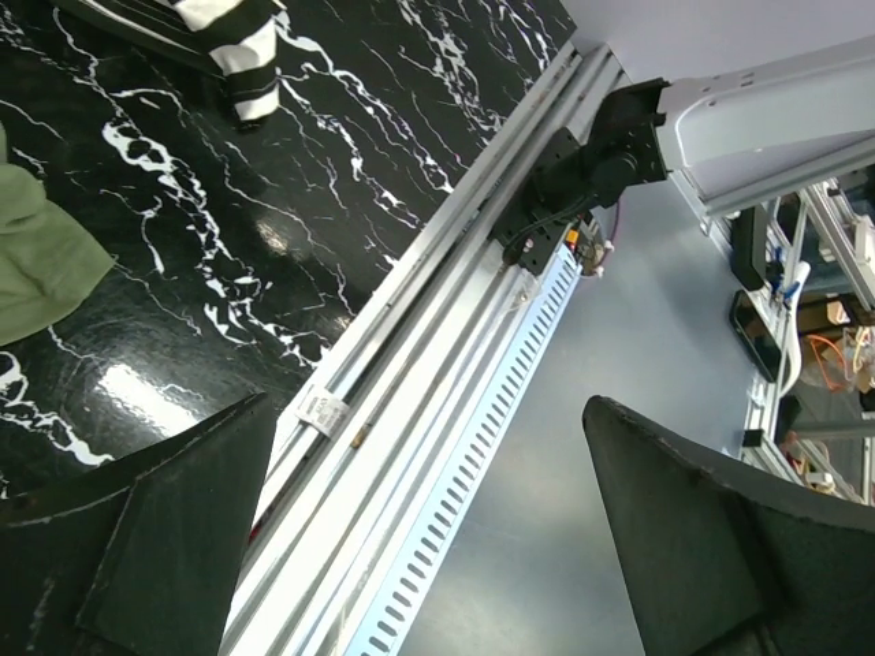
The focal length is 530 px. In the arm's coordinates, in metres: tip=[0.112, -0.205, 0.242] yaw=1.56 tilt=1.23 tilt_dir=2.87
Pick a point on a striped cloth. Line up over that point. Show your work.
Striped cloth: at (223, 37)
Where the gripper would land: (210, 442)
Error right in the picture ≈ -0.036 m, after correcting for the viewing angle (in raw pixels, the point is right of the landing spot)
Error up in the picture ≈ 0.258 m
Picture right, in the arm's axes = (cos(yaw), sin(yaw)) = (cos(1.56), sin(1.56)) = (0.011, 1.000)
Picture up, in the arm's axes = (-sin(yaw), cos(yaw)) = (-1.000, 0.011)
Move = error right * picture right + error up * picture up = -0.036 * (0.011, 1.000) + 0.258 * (-1.000, 0.011) = (-0.258, -0.033) m
Goal = tip + move = (0.112, -0.205) + (-0.258, -0.033) = (-0.146, -0.238) m
Length of the move = sqrt((-0.258)^2 + (-0.033)^2) = 0.260 m
Already lined up (within 0.02 m)? 0.260 >= 0.02, so no
